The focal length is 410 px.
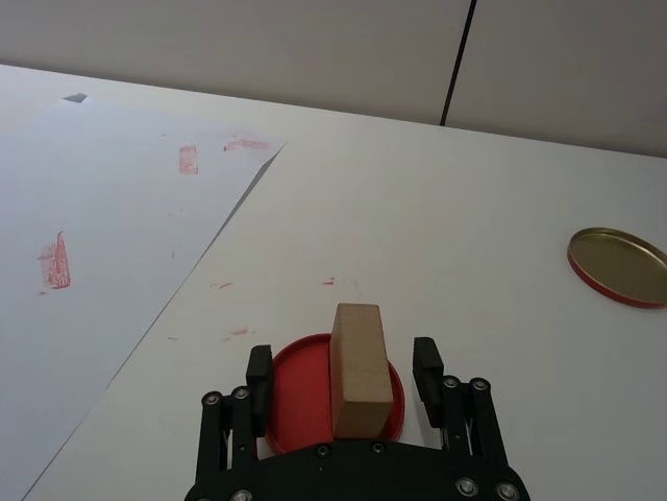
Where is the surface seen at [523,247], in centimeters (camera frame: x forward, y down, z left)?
(27.1, -0.2, -12.7)

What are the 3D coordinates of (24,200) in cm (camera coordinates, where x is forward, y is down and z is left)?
(27.2, -3.3, 20.5)

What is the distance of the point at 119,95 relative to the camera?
0.380m

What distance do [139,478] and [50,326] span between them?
96 mm

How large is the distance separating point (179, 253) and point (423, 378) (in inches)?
6.43

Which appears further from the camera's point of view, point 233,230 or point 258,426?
point 233,230

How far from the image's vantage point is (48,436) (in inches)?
6.55

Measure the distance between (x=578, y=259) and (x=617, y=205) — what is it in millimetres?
91

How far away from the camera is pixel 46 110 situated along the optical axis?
0.353 metres

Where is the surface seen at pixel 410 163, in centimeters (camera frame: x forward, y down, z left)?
(33.4, -7.1, -6.4)

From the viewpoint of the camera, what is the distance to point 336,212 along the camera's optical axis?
28.5cm

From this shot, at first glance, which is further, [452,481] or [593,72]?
[593,72]

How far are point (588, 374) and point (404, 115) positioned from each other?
27.1cm

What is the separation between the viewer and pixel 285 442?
168 mm

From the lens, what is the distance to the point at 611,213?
30.5cm

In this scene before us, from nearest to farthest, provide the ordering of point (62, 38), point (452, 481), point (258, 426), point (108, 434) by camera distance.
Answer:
point (452, 481) < point (258, 426) < point (108, 434) < point (62, 38)

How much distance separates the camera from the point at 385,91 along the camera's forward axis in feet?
1.229

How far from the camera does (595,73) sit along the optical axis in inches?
13.12

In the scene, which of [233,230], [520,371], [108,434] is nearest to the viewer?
[108,434]

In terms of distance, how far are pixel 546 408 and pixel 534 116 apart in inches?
10.85

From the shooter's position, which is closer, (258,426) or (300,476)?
(300,476)

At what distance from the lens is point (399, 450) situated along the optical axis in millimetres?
112

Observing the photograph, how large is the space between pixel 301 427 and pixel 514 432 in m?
0.094
